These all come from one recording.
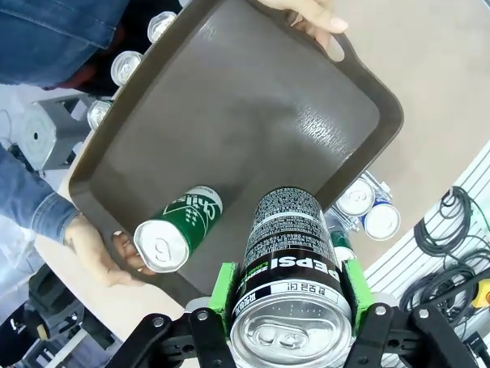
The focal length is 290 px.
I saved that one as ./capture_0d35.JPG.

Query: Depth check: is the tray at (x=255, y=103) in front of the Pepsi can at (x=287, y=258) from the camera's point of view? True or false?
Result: false
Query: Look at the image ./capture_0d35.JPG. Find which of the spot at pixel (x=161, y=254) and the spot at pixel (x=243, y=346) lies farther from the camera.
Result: the spot at pixel (x=161, y=254)
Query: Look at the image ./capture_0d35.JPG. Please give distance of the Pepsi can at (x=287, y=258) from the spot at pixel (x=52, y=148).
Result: about 127.8 centimeters
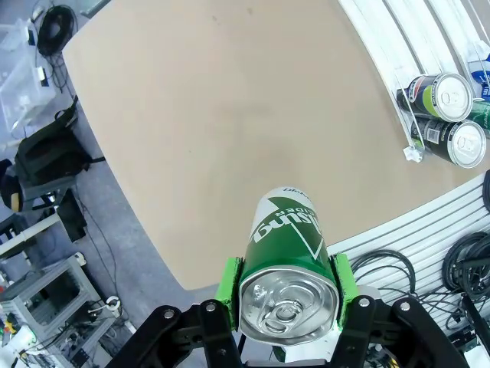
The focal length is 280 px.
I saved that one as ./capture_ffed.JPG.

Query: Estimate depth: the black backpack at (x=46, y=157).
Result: about 125.1 centimeters
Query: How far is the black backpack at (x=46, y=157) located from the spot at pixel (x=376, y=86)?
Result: about 155.8 centimeters
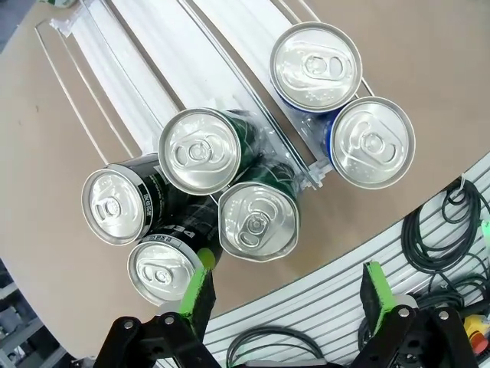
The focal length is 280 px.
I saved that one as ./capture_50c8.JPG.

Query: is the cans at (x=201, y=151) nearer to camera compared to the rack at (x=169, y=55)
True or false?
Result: true
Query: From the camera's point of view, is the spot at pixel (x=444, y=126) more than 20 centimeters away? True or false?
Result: true
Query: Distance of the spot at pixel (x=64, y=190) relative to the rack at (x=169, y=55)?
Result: about 25.3 centimeters
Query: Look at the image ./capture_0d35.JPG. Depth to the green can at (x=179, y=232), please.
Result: about 24.5 centimeters
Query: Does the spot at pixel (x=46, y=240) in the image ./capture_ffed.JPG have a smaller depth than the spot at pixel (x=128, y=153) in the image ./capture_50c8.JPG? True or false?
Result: false
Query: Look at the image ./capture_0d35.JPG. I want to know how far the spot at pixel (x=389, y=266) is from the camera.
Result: about 65.7 centimeters
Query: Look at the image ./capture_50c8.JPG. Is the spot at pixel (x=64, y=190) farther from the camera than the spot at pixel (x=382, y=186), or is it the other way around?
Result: the spot at pixel (x=64, y=190)
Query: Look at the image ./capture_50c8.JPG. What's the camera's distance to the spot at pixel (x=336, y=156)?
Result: about 14.6 centimeters
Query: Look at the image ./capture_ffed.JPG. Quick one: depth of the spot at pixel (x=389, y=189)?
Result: about 41.4 centimeters
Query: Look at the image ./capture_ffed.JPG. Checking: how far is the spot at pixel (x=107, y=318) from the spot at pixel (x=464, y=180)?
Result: about 227.3 centimeters
